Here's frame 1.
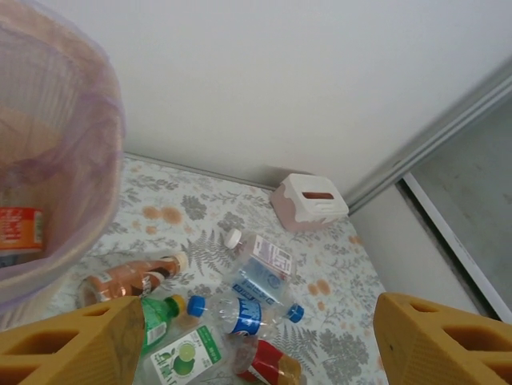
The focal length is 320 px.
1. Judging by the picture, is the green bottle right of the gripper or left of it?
left
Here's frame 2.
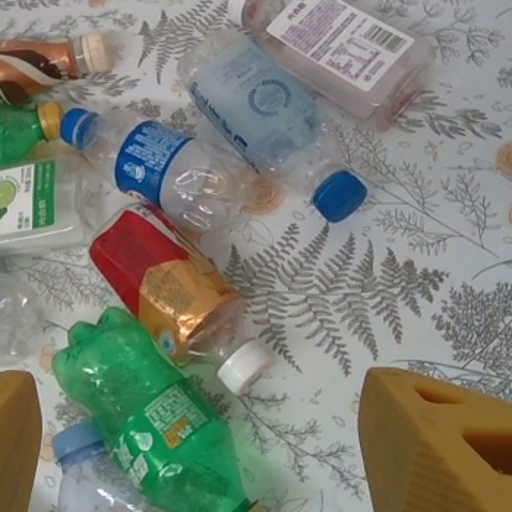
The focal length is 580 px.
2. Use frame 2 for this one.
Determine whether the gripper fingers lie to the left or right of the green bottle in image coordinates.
right
